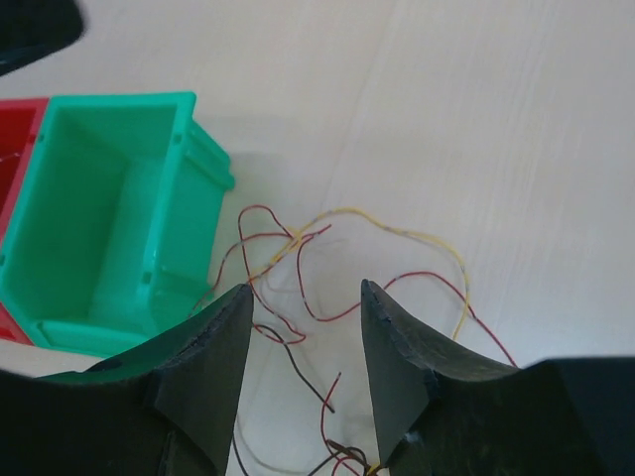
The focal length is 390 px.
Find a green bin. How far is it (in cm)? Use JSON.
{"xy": [106, 252], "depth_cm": 32.9}
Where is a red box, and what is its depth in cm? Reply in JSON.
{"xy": [21, 114], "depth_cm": 29.9}
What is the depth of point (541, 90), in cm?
28.1
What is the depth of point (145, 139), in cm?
30.9
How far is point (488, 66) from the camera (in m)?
0.295
